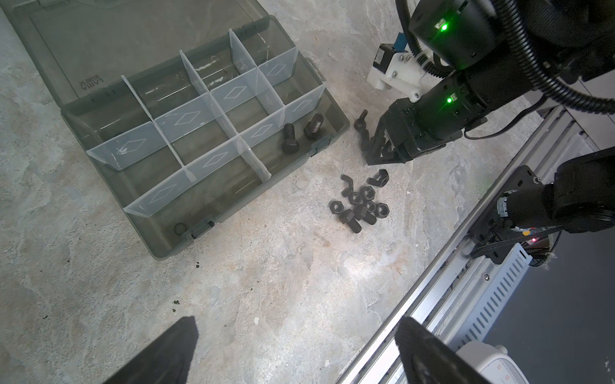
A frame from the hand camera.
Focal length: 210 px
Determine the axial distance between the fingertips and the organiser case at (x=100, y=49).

30.1 cm

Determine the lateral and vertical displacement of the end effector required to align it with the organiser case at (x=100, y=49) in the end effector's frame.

28.1 cm to the left / 13.2 cm up

